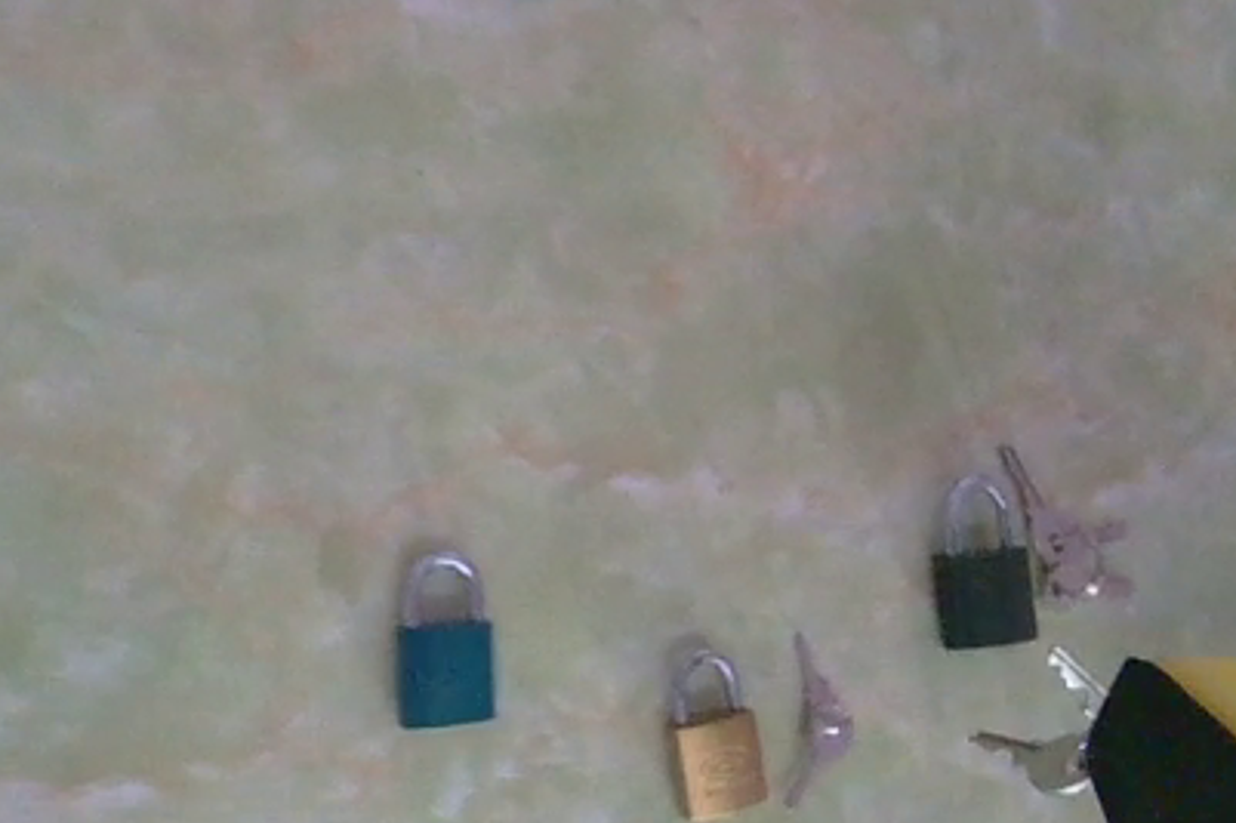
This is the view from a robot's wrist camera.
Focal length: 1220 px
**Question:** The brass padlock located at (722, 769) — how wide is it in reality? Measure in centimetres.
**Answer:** 2.4

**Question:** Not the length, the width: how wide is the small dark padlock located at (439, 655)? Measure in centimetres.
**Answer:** 2.4

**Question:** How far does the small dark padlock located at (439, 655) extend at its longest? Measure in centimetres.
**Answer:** 4.2

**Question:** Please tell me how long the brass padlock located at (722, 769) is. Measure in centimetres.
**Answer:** 4.3

